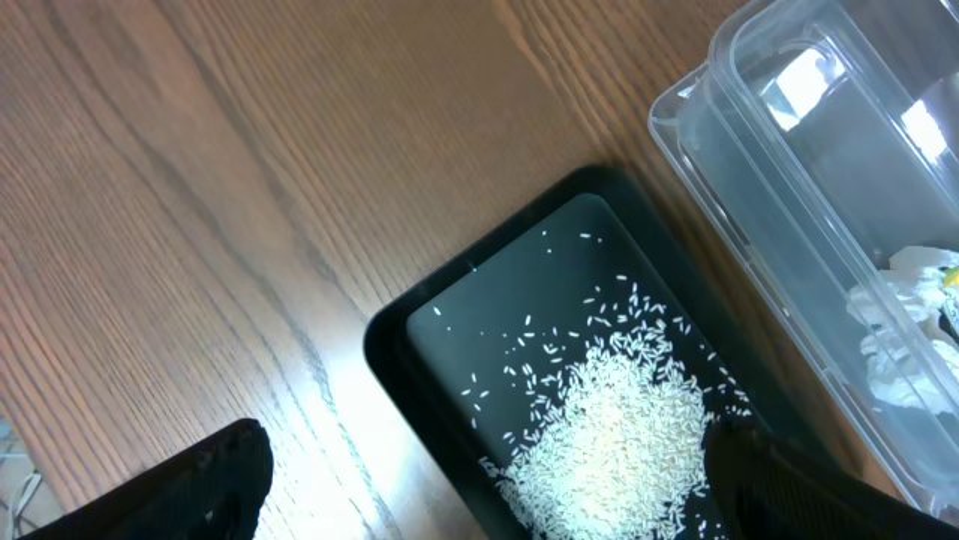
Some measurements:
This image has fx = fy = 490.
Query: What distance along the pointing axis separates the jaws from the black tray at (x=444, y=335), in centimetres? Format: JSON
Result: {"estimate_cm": 20.2}
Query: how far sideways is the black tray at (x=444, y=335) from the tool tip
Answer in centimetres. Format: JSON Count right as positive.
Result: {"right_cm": -2.5}
